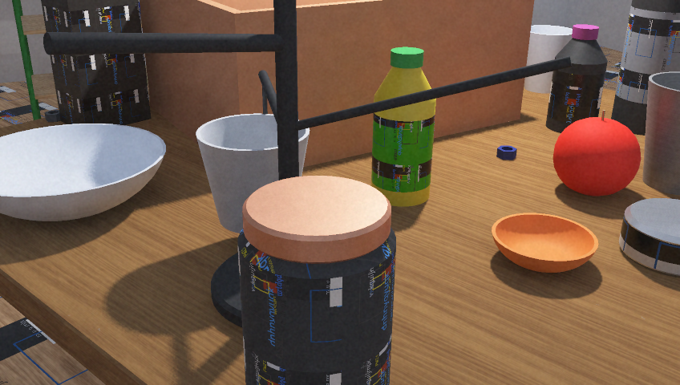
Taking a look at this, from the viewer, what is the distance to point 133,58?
853 mm

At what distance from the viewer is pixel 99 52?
0.356 metres

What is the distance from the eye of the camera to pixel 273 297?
33.1cm

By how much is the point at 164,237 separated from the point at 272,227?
0.300 metres

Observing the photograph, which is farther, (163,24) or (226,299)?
(163,24)

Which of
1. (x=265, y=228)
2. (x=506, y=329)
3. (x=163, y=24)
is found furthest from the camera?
(x=163, y=24)

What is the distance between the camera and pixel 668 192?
69.3cm

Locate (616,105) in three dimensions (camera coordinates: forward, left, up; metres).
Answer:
(0.876, -0.352, 0.111)

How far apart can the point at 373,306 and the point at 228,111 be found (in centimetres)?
41.6

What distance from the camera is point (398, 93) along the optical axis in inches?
24.46

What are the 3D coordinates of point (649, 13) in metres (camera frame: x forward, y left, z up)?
(0.806, -0.362, 0.210)

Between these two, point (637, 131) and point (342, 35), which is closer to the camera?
point (342, 35)

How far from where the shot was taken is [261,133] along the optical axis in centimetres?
58.6

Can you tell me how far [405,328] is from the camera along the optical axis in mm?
479

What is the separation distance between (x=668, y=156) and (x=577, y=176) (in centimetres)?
10.0

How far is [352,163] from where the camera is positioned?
0.761 meters

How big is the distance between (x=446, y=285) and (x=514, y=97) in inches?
17.07
